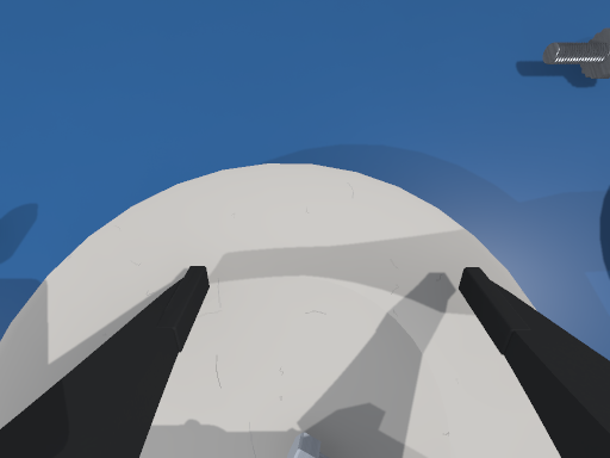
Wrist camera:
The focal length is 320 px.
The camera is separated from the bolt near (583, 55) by 16.3 cm.
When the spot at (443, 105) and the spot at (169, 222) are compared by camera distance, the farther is the spot at (443, 105).
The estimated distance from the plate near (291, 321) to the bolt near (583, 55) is 19.5 cm.
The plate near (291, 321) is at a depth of 13.0 cm.
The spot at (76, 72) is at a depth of 15.4 cm.
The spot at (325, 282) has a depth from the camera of 13.5 cm.
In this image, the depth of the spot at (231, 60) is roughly 16.3 cm.
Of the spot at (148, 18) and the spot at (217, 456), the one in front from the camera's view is the spot at (217, 456).
